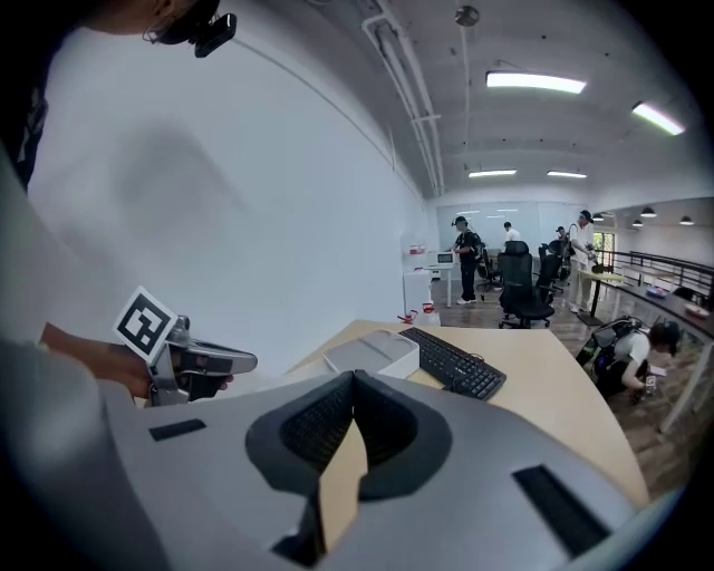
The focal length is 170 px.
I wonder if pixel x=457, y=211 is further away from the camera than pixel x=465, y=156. Yep
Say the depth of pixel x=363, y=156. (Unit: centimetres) About 108.5 centimetres
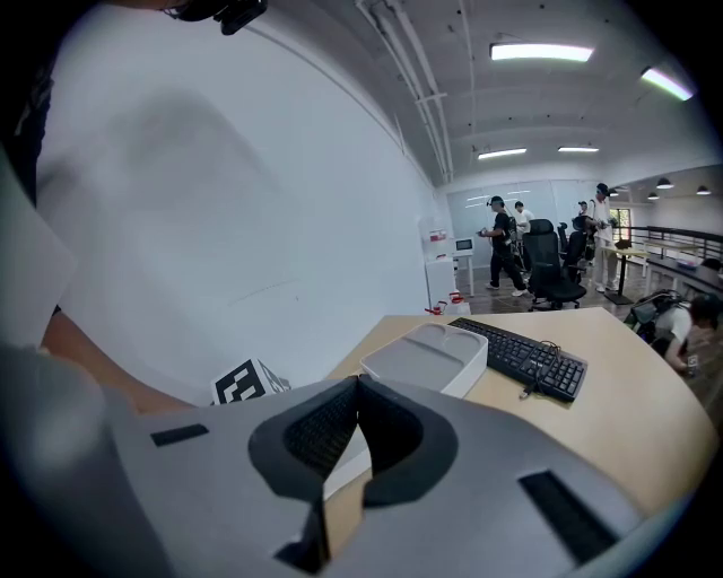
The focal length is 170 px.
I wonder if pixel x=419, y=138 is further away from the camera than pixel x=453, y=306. Yep
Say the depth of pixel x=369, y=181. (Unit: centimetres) About 81.9 centimetres
